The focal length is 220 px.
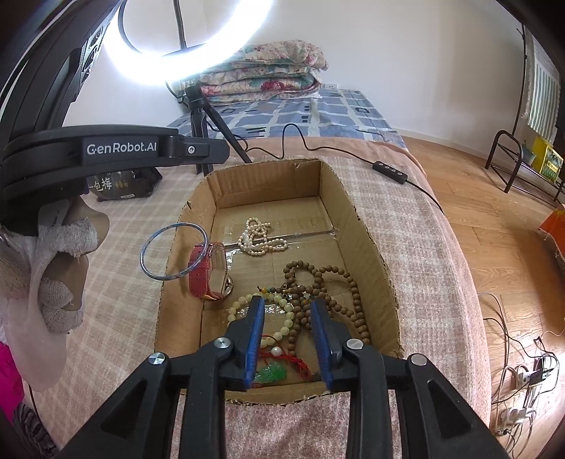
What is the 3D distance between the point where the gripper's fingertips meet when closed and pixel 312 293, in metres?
0.073

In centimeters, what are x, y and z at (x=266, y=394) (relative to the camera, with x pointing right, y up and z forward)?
(-1.1, -9.7, 11.8)

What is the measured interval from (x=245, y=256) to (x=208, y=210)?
0.089m

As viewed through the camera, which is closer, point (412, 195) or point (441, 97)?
point (412, 195)

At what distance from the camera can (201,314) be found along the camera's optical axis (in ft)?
0.660

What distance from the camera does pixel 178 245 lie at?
197mm

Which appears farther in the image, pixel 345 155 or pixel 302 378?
pixel 345 155

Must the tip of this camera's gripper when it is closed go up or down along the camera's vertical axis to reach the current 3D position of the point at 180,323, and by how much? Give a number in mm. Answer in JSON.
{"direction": "down", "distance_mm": 30}

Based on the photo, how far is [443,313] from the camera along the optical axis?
178 millimetres

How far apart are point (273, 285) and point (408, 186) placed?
290 mm

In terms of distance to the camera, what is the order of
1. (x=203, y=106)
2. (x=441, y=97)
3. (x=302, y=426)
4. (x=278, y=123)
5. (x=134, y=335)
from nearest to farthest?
1. (x=302, y=426)
2. (x=134, y=335)
3. (x=203, y=106)
4. (x=278, y=123)
5. (x=441, y=97)

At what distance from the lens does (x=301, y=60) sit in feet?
2.292

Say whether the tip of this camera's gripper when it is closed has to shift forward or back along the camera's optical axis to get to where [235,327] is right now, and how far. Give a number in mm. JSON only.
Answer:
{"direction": "back", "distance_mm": 42}

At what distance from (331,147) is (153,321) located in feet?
1.480

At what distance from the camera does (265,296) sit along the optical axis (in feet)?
0.681

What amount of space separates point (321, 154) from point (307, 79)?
721 mm

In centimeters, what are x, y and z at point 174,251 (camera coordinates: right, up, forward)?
(-10.3, -0.6, 18.6)

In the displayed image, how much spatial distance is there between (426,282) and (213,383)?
0.782 ft

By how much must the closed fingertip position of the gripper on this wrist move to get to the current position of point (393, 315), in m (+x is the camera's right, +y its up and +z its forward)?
(0.075, -0.012, 0.003)

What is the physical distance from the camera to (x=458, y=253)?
0.795ft

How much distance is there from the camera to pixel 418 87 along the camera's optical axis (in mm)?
1000

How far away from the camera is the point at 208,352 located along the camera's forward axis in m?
0.069

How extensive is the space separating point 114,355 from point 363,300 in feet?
0.927

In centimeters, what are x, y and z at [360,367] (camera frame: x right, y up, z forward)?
(2.6, -4.1, 6.2)

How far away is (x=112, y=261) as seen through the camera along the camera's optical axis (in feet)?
0.873

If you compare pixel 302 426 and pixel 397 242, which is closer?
pixel 302 426

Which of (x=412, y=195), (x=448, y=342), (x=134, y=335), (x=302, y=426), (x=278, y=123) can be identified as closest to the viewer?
(x=302, y=426)
